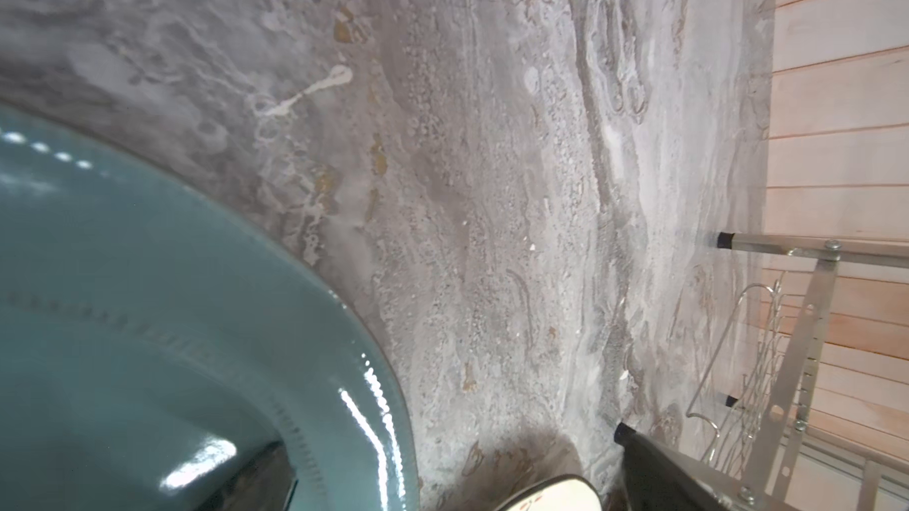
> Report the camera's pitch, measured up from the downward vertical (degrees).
39 degrees
